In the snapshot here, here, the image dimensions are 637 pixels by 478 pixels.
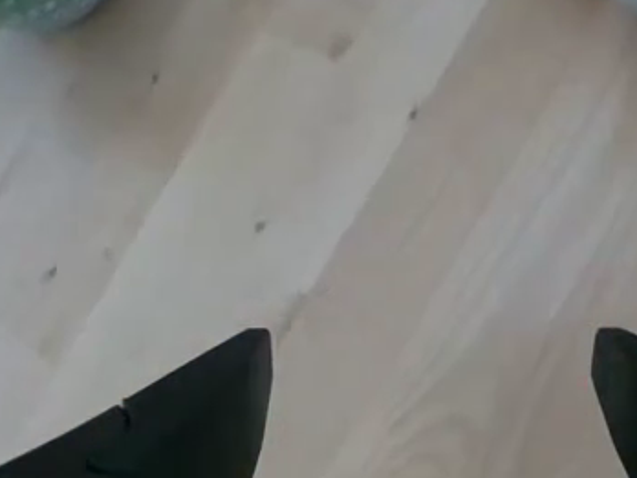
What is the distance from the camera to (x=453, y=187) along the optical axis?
0.804ft

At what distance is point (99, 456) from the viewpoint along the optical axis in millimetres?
63

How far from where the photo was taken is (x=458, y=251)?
0.239 metres

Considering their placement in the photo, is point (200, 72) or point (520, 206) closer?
point (520, 206)

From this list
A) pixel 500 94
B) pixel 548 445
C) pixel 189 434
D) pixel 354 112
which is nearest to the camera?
pixel 189 434

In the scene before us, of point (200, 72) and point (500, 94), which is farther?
point (200, 72)

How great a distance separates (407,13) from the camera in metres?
0.267

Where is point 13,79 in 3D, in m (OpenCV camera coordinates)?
(-0.165, -0.087, 0.344)

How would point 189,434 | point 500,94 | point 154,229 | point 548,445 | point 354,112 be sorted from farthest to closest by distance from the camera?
point 154,229 → point 354,112 → point 500,94 → point 548,445 → point 189,434

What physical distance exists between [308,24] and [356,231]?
10.4cm

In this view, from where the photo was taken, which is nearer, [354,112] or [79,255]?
[354,112]

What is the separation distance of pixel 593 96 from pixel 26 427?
0.301 metres

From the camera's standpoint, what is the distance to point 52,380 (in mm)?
299

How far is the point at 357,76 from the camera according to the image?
0.886ft

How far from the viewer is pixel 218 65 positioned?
0.978ft

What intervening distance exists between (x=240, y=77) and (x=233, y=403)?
0.230 metres

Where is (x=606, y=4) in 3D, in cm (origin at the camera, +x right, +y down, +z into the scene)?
(11.9, -9.7, 23.5)

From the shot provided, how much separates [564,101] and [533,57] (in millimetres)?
24

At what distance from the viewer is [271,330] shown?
10.35 inches

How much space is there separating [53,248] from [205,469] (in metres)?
0.264

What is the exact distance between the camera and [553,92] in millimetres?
236

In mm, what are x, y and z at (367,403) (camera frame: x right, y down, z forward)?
(20, 68, 242)

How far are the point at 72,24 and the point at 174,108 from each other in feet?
0.283
